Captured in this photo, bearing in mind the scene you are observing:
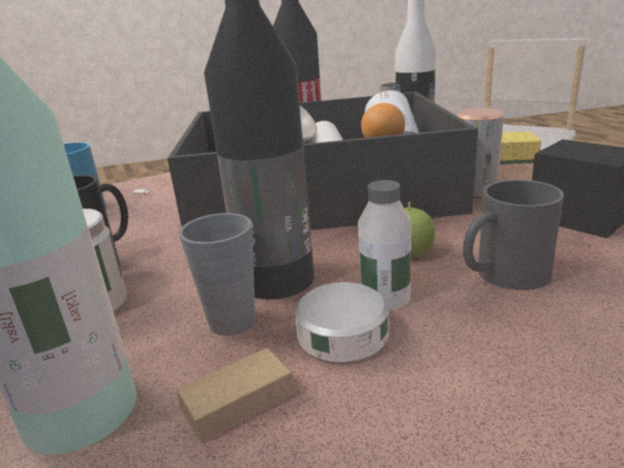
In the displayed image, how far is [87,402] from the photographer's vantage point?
0.356 meters

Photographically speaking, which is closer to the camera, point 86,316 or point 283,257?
point 86,316

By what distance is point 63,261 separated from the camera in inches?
12.61

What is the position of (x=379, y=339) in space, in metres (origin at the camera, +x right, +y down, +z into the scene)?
(0.059, 0.092, 0.430)

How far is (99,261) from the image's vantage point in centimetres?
49.8

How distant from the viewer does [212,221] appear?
0.483 meters

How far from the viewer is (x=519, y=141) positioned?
2.794ft

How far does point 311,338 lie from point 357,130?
581 millimetres

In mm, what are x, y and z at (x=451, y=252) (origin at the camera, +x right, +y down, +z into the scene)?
(167, 22, 595)

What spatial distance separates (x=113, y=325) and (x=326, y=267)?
0.883 ft

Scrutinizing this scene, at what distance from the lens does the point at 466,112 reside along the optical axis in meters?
0.717

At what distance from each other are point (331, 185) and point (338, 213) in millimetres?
42

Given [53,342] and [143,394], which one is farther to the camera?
[143,394]

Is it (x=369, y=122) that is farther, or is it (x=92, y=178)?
(x=369, y=122)

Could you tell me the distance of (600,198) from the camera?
23.01 inches

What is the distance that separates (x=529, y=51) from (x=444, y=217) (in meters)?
1.919

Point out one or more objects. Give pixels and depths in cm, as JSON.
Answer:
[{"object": "can", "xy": [342, 322], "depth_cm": 42.4}, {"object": "cup", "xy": [222, 269], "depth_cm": 43.9}, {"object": "box", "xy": [585, 184], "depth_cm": 59.2}]

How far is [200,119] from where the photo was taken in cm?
86.7
